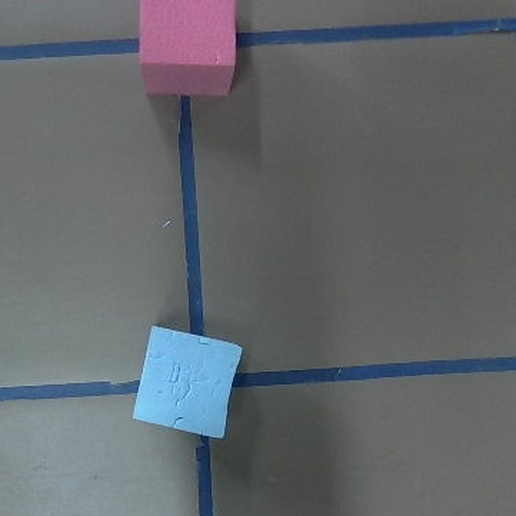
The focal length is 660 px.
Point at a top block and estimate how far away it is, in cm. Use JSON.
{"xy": [186, 35], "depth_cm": 40.2}
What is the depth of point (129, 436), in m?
0.478
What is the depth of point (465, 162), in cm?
46.9
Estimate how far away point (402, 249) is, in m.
0.472
